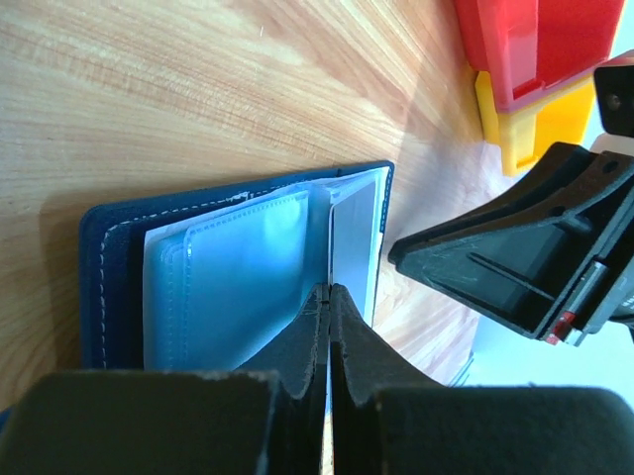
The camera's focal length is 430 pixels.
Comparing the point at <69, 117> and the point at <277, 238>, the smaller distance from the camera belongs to the point at <69, 117>.
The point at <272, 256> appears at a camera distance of 12.7 centimetres.
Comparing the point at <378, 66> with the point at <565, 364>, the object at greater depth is the point at <565, 364>.
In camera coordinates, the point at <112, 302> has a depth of 8.5 centimetres.
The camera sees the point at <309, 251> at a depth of 14.5 centimetres.
